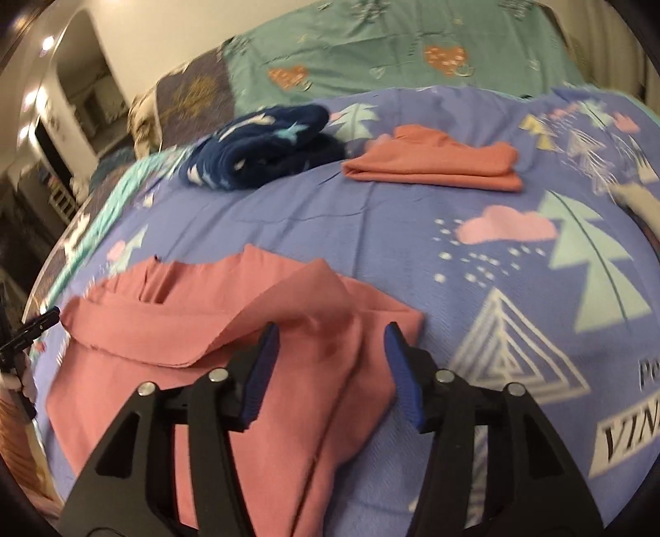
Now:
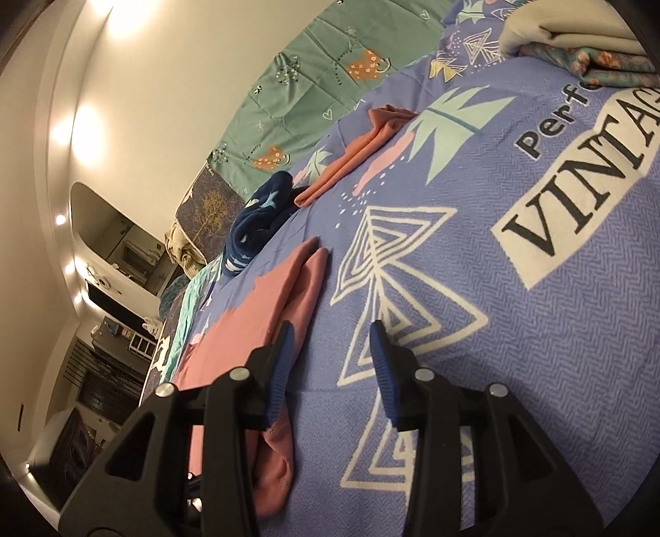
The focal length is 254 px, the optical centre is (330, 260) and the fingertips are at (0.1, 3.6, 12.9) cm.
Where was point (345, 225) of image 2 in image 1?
[455, 288]
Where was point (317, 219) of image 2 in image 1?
[386, 225]
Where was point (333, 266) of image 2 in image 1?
[433, 347]
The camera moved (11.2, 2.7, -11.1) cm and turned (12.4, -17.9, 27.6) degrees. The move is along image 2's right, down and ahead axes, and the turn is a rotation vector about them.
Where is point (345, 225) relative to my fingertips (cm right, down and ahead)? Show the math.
Same point in image 1: (455, 288)
Lens distortion: small
Corrected for the turn = (455, 288) rotated by (-12.4, 17.9, -27.6) degrees = (592, 256)
Shift in x = 592 - 345 = 247 px
Pixels from centre = 592 - 330 = 262 px
Depth = (focal length * move right - pixels from centre * move ahead) / shift = (254 * 11.2 - 262 * (-11.1)) / 247 = (2844.8 - (-2908.2)) / 247 = 5753 / 247 = 23.3 cm
Right of the camera = (x - centre x) * depth / focal length = (345 - 330) * 23.3 / 254 = 1.4 cm
Down from the camera = (y - centre y) * depth / focal length = (225 - 260) * 23.3 / 254 = -3.2 cm
From the fingertips = (right, down, depth) - fingertips = (1.4, -3.2, 23.3) - (0.1, 3.6, 12.9) = (1.3, -6.8, 10.4) cm
Between the fingers? no
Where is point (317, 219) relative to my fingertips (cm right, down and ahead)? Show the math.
Same point in image 1: (386, 225)
Lens distortion: small
Corrected for the turn = (386, 225) rotated by (-12.4, 17.9, -27.6) degrees = (461, 233)
Shift in x = 461 - 317 = 144 px
Pixels from centre = 461 - 330 = 131 px
Depth = (focal length * move right - pixels from centre * move ahead) / shift = (254 * 11.2 - 131 * (-11.1)) / 144 = (2844.8 - (-1454.1)) / 144 = 4298.9 / 144 = 29.9 cm
Right of the camera = (x - centre x) * depth / focal length = (317 - 330) * 29.9 / 254 = -1.5 cm
Down from the camera = (y - centre y) * depth / focal length = (219 - 260) * 29.9 / 254 = -4.8 cm
From the fingertips = (right, down, depth) - fingertips = (-1.5, -4.8, 29.9) - (0.1, 3.6, 12.9) = (-1.6, -8.4, 17.0) cm
Between the fingers? no
